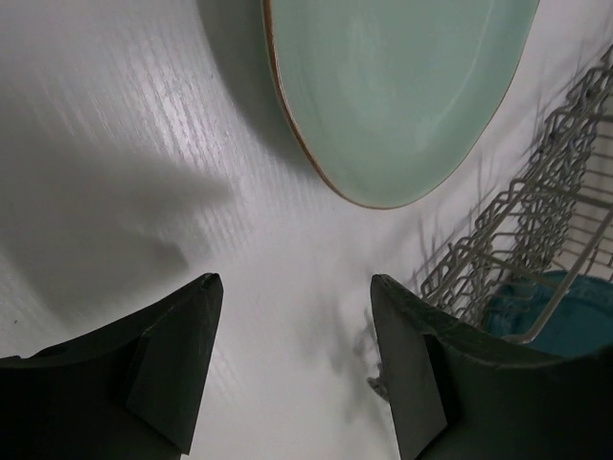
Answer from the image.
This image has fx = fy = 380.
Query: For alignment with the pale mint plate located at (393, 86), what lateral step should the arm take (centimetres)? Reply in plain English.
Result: The side offset from the fingertips to the pale mint plate located at (393, 86) works out to 4.9 centimetres right.
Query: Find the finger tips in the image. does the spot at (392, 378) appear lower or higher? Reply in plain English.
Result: The spot at (392, 378) is lower in the image.
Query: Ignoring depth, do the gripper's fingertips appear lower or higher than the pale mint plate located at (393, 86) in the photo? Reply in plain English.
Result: The gripper's fingertips are lower in the photo.
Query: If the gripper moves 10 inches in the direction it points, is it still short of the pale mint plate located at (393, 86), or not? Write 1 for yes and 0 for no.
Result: 0
